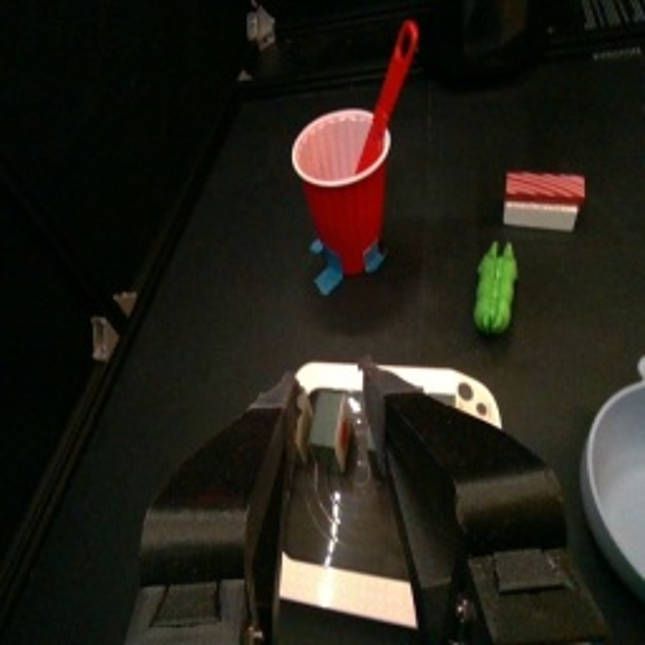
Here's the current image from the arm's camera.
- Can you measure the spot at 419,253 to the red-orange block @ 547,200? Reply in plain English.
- About 0.149 m.
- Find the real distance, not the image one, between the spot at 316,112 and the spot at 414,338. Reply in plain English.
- It comes to 0.386 m.
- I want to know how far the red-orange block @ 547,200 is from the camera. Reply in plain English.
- About 0.445 m.
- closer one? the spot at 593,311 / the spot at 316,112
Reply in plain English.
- The closer one is the spot at 593,311.
